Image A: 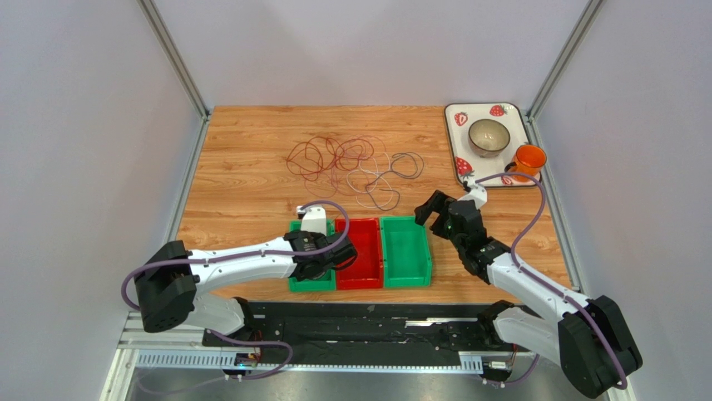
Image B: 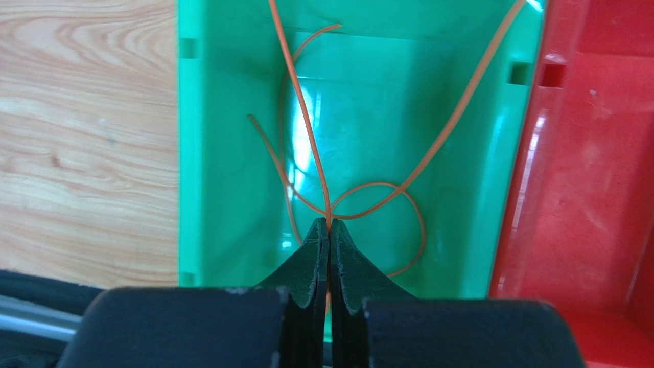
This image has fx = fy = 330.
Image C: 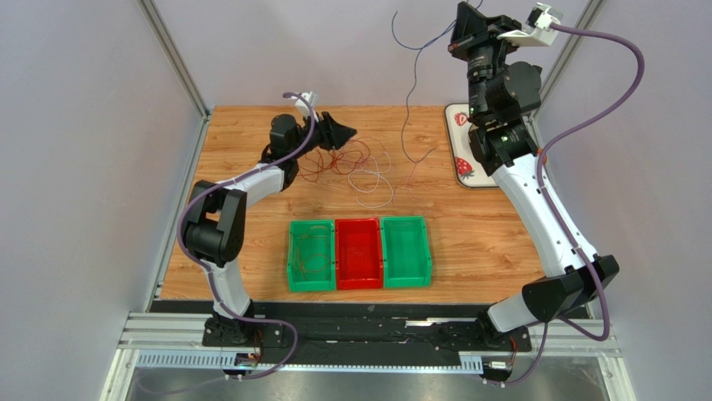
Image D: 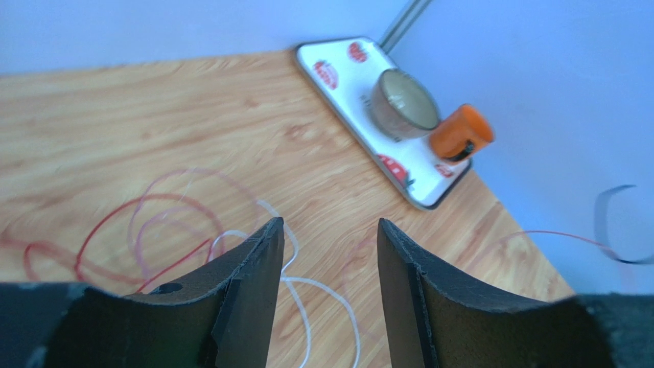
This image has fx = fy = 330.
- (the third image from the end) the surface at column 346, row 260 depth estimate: 10 centimetres
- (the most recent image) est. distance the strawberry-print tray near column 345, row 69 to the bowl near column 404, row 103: 15 centimetres
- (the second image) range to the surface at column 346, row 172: 20 centimetres
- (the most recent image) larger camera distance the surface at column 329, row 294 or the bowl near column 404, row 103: the bowl near column 404, row 103
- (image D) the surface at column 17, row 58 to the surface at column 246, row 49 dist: 27 centimetres
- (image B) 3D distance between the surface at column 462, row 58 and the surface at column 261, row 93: 10 centimetres
